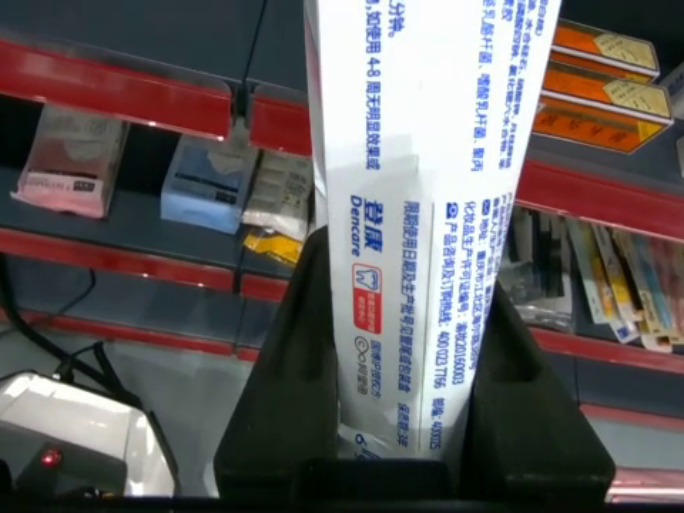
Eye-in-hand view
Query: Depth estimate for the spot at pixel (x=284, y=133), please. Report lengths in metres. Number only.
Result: 0.366
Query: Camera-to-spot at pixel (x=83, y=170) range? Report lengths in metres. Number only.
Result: 0.671
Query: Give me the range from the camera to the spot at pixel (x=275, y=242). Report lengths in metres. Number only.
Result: 0.763
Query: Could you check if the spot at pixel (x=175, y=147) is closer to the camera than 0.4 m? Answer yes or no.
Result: no
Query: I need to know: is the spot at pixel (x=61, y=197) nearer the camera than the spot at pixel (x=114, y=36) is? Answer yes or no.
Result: no
